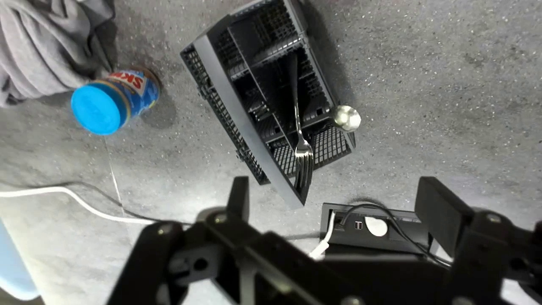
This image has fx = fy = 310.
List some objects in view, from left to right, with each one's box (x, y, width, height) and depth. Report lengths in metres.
gray cloth: [0, 0, 113, 107]; 0.472 m
white cable: [0, 186, 155, 39]; 0.721 m
light blue plastic object: [0, 220, 39, 81]; 0.874 m
blue lid peanut butter jar: [71, 67, 89, 68]; 0.425 m
light blue plastic object: [71, 83, 56, 52]; 0.427 m
white cable: [309, 211, 26, 48]; 0.638 m

